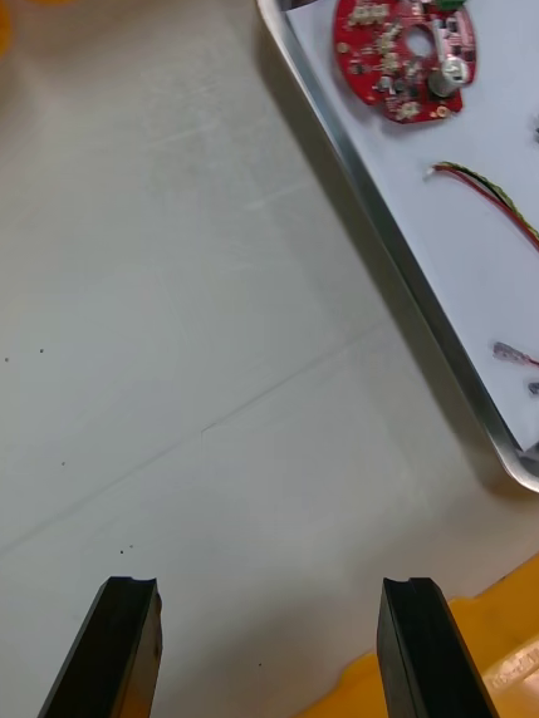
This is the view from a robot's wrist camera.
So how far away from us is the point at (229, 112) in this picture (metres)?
0.278m, roughly.
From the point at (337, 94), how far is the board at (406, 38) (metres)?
About 0.053m, straight-line.
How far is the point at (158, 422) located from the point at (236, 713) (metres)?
That's roughly 0.186m.
